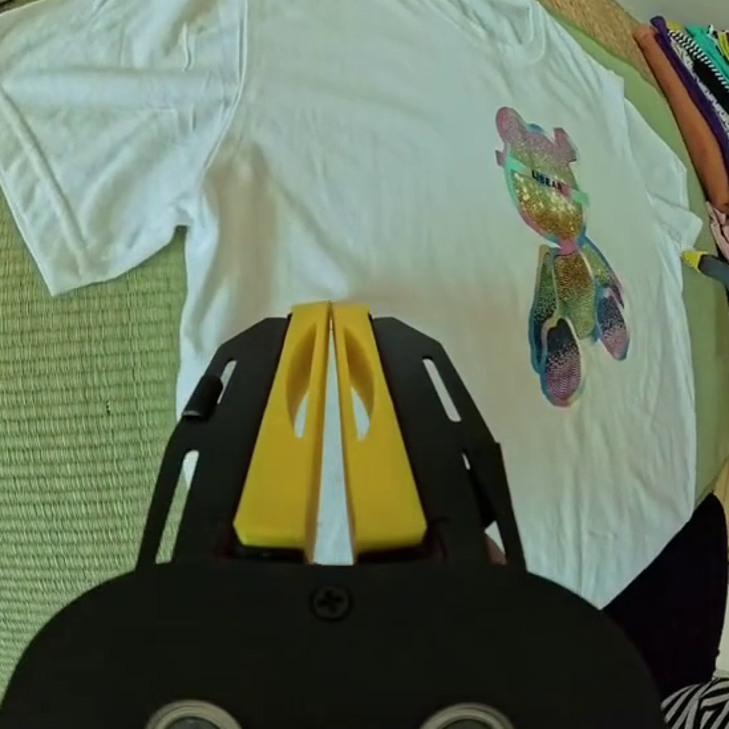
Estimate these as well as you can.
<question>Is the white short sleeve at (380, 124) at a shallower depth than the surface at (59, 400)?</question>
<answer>No.</answer>
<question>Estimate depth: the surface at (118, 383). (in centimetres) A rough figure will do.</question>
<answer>The surface at (118, 383) has a depth from the camera of 20 cm.</answer>
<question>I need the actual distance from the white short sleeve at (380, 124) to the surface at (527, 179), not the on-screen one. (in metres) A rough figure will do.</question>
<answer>The white short sleeve at (380, 124) and the surface at (527, 179) are 0.17 m apart.</answer>
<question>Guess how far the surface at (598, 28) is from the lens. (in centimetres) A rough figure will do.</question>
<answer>The z-distance from the camera to the surface at (598, 28) is 47 cm.</answer>
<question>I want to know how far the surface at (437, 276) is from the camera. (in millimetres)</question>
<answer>The surface at (437, 276) lies at roughly 282 mm from the camera.</answer>
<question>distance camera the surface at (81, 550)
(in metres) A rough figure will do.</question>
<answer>The estimated depth of the surface at (81, 550) from the camera is 0.18 m.</answer>
